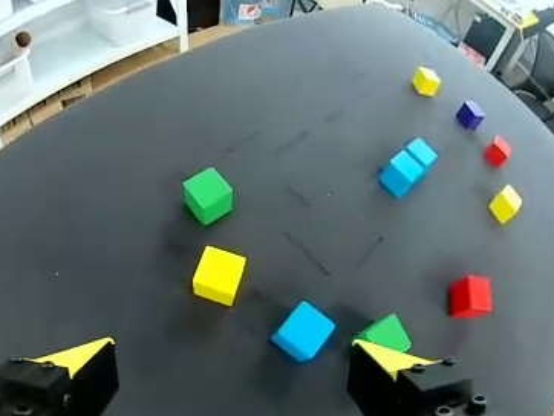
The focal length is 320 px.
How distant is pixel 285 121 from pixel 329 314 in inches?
8.30

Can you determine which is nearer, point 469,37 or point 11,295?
point 11,295

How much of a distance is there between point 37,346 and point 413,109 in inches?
20.19

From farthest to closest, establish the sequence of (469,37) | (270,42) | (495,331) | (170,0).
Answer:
(469,37), (170,0), (270,42), (495,331)

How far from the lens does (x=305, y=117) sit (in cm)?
36.1

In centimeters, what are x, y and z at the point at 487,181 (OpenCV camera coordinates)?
(29.0, -4.0, 37.3)

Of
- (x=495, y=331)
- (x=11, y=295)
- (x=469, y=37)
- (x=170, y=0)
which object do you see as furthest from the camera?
(x=469, y=37)

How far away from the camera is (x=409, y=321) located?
251mm

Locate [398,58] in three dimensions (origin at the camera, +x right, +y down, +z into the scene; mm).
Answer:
(223, -264, 503)

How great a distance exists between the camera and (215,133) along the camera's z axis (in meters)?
0.322

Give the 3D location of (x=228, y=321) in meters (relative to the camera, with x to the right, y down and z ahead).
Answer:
(-0.034, 0.084, 0.226)

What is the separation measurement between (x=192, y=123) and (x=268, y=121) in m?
0.083

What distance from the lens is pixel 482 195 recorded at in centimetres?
35.6

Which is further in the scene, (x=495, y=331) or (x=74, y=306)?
(x=495, y=331)

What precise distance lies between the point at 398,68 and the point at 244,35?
0.258m

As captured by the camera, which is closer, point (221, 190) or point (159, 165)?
point (221, 190)

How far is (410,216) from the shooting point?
0.311 metres

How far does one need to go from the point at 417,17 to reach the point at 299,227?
6.330 ft

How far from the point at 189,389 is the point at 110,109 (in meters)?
0.301

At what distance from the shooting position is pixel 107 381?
0.084m

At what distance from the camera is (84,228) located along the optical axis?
0.791ft

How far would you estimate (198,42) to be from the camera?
1.660 m

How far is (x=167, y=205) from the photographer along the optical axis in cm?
26.8
